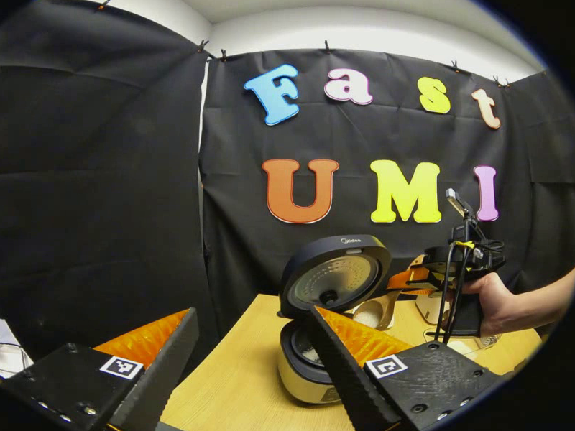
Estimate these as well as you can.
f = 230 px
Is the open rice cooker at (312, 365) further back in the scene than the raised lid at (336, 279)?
No
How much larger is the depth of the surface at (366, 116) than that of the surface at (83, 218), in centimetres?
Around 42.6 cm
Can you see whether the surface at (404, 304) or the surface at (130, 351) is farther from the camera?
The surface at (404, 304)
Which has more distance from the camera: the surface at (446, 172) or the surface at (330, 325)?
The surface at (446, 172)
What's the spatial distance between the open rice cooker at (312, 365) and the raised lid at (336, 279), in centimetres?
Around 19.3 cm
